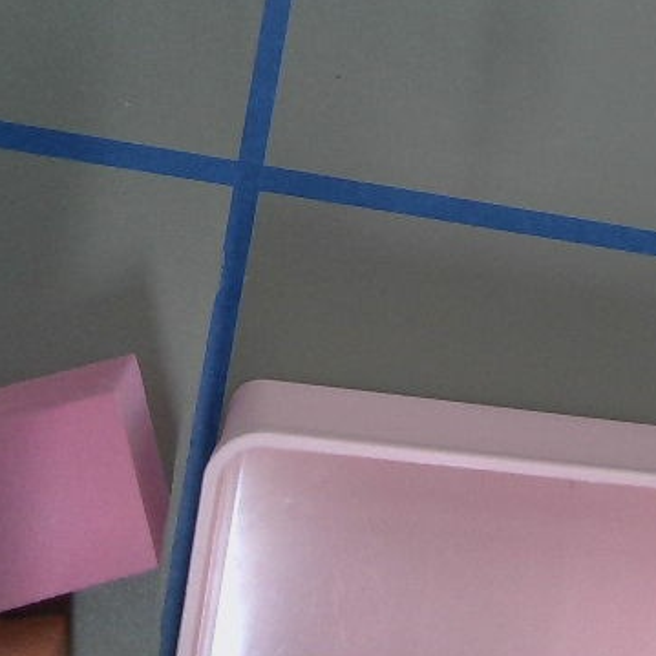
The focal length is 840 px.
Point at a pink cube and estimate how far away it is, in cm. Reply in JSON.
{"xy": [48, 483], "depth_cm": 26.4}
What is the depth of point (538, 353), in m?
0.347
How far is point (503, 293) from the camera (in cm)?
34.3
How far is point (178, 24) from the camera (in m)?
0.319
